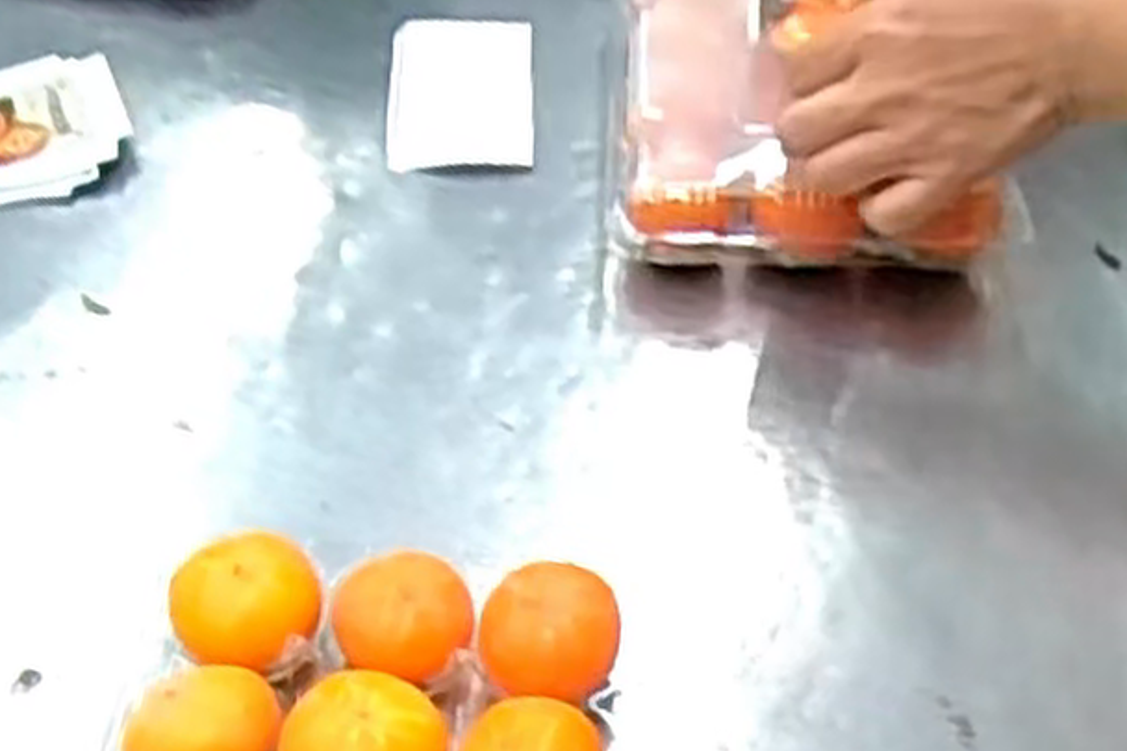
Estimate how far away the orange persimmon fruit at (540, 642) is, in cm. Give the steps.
Opposite edges: (548, 560), (548, 699)
Physical span ≈ 4.8 cm
Apparent span = 699 − 560 = 139 px
Focal length ≈ 1480 px
Distance from the camera = focal length × physical span / apparent span = 1480 × 4.8 / 139 = 51.1 cm
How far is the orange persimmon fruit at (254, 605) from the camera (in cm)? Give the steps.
Opposite edges: (167, 605), (323, 605)
Physical span ≈ 5.5 cm
Apparent span = 323 − 167 = 156 px
Distance from the camera = focal length × physical span / apparent span = 1480 × 5.5 / 156 = 52.2 cm
